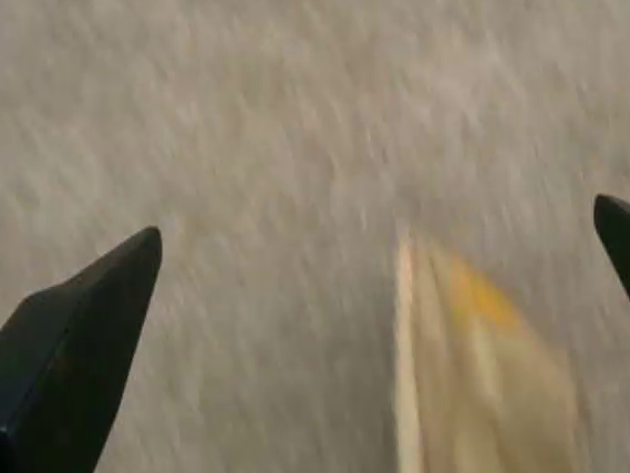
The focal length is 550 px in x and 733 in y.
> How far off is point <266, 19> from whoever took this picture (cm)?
about 22.6cm
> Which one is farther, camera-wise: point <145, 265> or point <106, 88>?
point <106, 88>
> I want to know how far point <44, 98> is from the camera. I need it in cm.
about 21.8cm
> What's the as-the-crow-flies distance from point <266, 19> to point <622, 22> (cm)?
about 15.0cm
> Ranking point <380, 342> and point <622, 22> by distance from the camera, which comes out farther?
point <622, 22>
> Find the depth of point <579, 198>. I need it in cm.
about 19.6cm
